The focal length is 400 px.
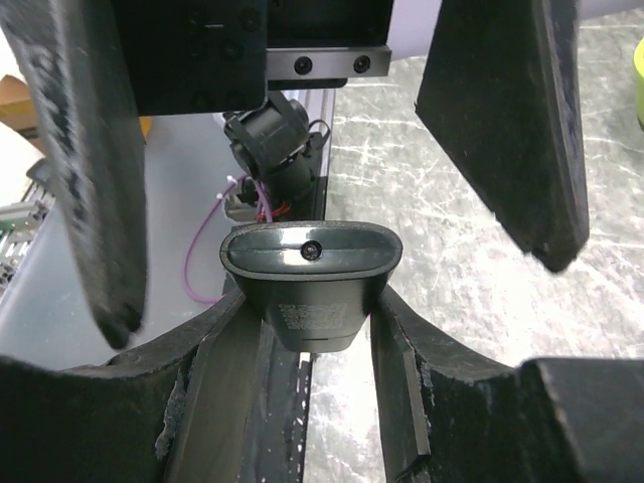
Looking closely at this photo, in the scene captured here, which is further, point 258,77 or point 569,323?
point 569,323

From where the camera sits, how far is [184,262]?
20.55 inches

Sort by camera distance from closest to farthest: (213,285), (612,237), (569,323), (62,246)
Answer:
(569,323)
(612,237)
(213,285)
(62,246)

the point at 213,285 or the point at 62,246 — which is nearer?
the point at 213,285

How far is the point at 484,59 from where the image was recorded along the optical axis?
96 millimetres

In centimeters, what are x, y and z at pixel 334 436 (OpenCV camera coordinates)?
(0.5, 18.0, 36.0)

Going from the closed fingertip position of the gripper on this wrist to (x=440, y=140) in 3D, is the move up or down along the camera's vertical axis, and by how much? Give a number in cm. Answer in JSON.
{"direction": "up", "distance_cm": 4.9}

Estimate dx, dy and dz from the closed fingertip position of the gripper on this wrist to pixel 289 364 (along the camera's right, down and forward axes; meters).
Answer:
(-0.036, 0.111, 0.259)

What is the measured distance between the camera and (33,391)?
4.0 cm

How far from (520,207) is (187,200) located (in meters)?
0.56

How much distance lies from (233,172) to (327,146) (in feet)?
0.48

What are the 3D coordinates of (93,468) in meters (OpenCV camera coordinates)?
(-0.030, 0.029, 0.050)

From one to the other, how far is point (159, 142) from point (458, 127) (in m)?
0.69

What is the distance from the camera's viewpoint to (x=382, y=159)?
528mm

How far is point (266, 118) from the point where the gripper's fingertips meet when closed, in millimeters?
311

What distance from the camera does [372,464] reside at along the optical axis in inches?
13.36

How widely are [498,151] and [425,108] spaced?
40 mm

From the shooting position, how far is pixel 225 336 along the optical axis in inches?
3.82

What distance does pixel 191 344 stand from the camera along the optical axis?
8.5 centimetres

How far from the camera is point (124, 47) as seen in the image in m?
0.10

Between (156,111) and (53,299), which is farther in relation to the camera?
(53,299)

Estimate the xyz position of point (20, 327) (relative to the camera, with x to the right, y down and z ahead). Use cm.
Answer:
(-43.1, 12.3, 54.7)

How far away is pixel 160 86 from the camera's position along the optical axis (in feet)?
0.38

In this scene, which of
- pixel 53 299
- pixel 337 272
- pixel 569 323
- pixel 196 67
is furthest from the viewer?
pixel 53 299

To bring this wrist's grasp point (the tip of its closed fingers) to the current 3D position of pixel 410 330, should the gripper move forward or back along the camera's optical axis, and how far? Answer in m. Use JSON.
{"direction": "back", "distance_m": 0.056}

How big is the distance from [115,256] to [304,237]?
0.04m

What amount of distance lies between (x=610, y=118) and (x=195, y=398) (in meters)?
0.55
